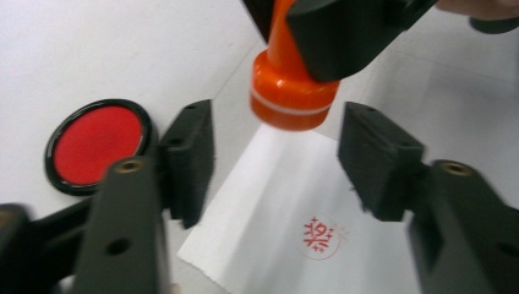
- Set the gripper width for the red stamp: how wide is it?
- around 0.021 m
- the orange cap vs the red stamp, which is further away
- the red stamp
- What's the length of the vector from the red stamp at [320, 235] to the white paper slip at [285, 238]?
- around 0.018 m
